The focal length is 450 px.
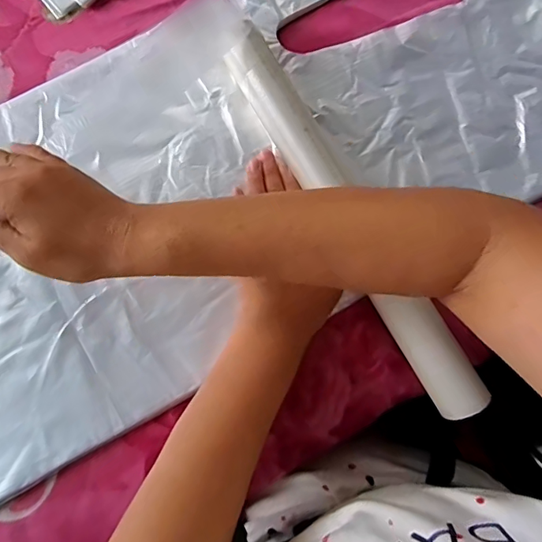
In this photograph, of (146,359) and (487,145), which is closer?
(146,359)

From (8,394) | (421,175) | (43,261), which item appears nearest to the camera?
(43,261)

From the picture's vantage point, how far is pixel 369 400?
0.414 m

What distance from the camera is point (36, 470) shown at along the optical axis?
0.362 metres

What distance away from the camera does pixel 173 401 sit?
0.381m

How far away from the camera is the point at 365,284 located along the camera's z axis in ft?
0.896

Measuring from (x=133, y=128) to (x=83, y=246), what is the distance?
17.7 centimetres

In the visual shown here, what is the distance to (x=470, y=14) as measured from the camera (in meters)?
0.425

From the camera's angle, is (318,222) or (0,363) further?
(0,363)

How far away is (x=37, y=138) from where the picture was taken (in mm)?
368

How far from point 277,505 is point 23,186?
323 mm

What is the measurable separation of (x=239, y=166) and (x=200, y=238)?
0.160m

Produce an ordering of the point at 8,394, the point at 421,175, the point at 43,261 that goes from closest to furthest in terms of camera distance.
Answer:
1. the point at 43,261
2. the point at 8,394
3. the point at 421,175

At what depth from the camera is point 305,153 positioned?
0.377 m

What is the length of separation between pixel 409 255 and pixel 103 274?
17.2 cm

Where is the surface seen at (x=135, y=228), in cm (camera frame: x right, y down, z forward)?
(-8.0, -2.6, 25.3)

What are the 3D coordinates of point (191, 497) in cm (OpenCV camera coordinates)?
(-5.3, 13.6, 29.8)

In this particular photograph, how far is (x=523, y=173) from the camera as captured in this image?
42.8 cm

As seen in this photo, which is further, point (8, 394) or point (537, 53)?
point (537, 53)

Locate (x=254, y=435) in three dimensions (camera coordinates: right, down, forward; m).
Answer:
(-0.015, 0.107, 0.325)

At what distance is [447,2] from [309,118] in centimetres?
19.5

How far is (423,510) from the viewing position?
0.281 metres

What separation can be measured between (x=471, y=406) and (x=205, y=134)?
298mm
